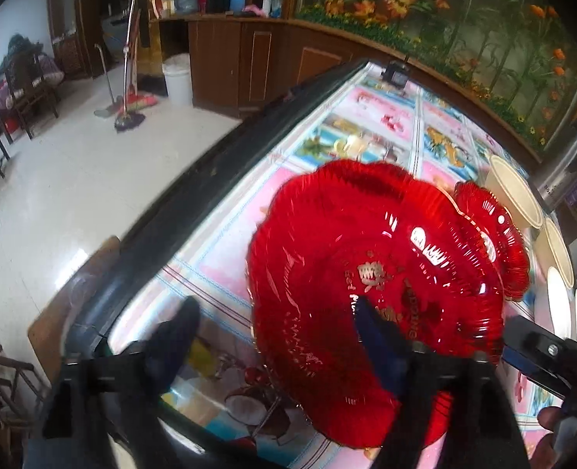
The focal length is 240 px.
How far apart are the spot at pixel (x=248, y=55) and the spot at pixel (x=304, y=160) in real space, point to point, in cm? Digits only.
131.8

Which one is more distant from the lens: the spot at pixel (x=97, y=137) or the spot at pixel (x=260, y=416)?
spot at pixel (x=97, y=137)

Can you see whether the spot at pixel (x=248, y=55) or the spot at pixel (x=207, y=367) is farther from the camera?
spot at pixel (x=248, y=55)

Let me know the depth of the spot at pixel (x=304, y=160). In cm, please. Digits only.
23.3

Quick one: depth of the spot at pixel (x=206, y=302), in cm? Digits only.
14.5

I'd like to know the distance between the spot at pixel (x=206, y=302) and the spot at pixel (x=97, y=137). In cm, please. Digits only.
190.7

How far into the scene is the spot at pixel (x=119, y=123), counting from the camera, in cm? Digits only.
128.3

what's the real distance the spot at pixel (x=207, y=367) to the spot at pixel (x=260, y=416)
In cm, please. Digits only.
4.5

